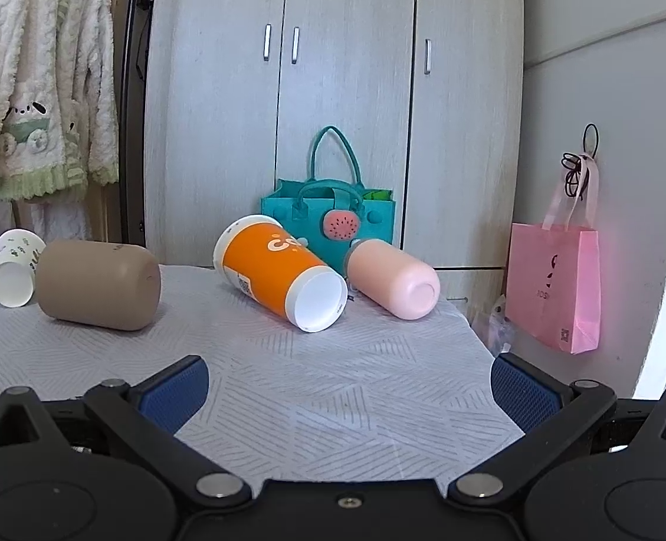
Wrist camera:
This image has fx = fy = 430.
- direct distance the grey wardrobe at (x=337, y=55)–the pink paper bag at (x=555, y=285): 78.6 cm
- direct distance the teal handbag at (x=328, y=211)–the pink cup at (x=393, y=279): 54.4 cm
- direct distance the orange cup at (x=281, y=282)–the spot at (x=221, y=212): 79.3 cm
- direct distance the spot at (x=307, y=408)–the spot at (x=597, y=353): 80.9 cm
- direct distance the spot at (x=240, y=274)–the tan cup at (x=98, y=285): 14.3 cm
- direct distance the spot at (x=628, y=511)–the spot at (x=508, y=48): 135.2 cm
